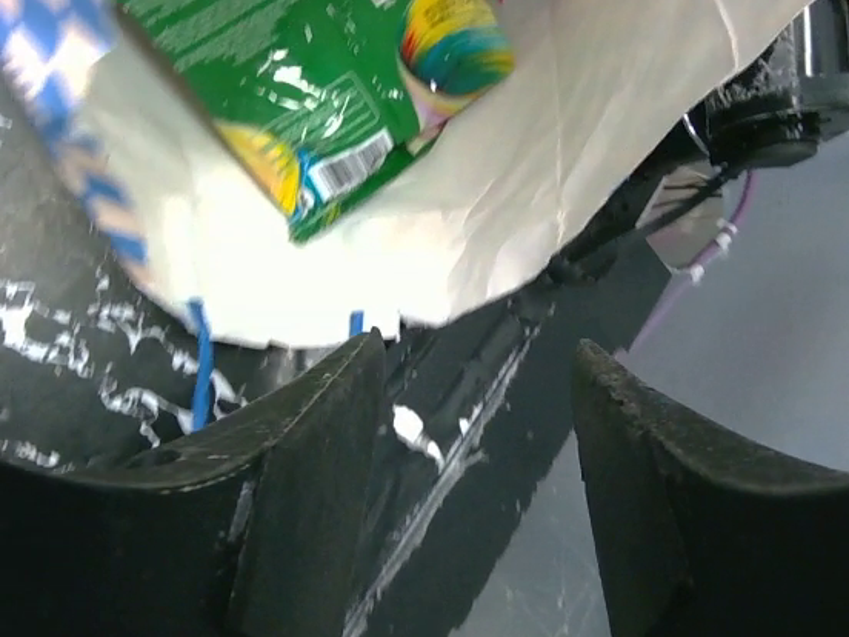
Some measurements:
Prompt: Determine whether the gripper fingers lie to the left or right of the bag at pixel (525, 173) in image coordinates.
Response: Left

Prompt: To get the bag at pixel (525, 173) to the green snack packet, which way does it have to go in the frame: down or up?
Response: Up

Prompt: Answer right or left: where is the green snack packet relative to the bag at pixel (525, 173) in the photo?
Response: Left

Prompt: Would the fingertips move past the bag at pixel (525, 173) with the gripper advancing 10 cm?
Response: No

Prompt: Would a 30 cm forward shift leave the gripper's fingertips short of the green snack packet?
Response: No

